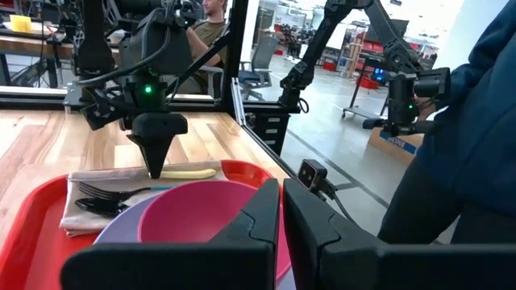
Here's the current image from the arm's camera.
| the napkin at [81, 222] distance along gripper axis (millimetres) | 174 |
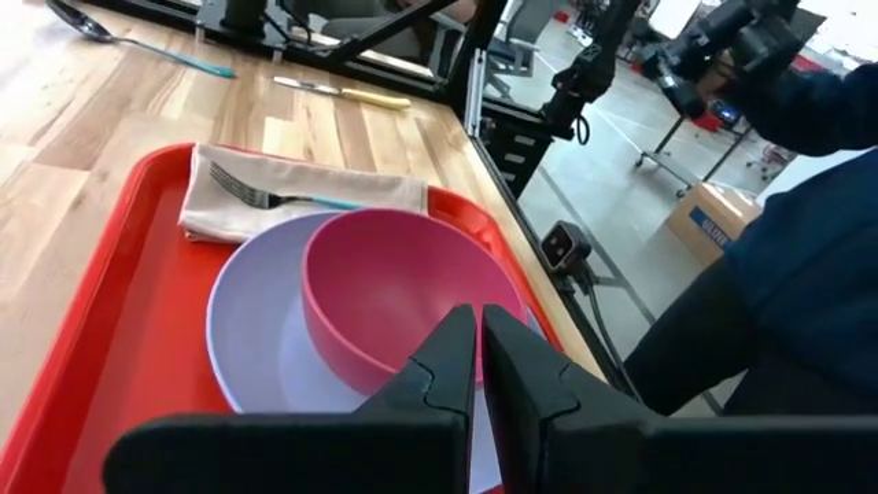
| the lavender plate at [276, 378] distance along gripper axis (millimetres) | 143 |
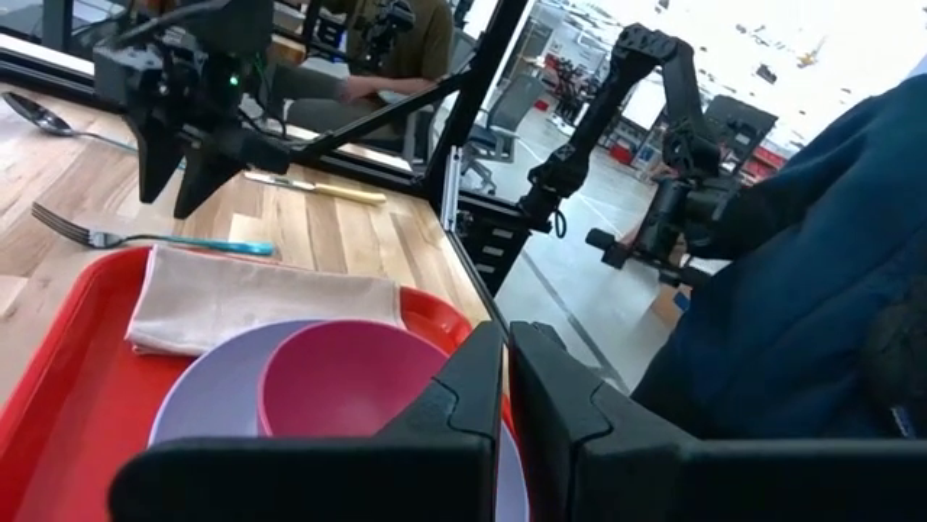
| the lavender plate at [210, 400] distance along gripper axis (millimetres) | 171 |
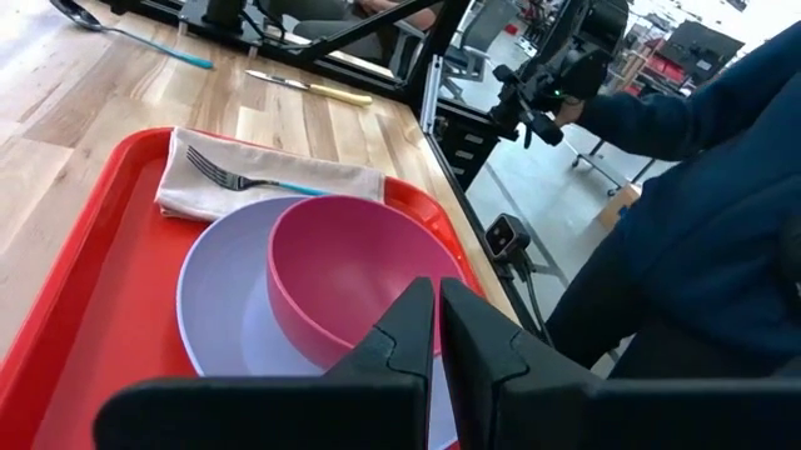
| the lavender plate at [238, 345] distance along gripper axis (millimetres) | 141 |
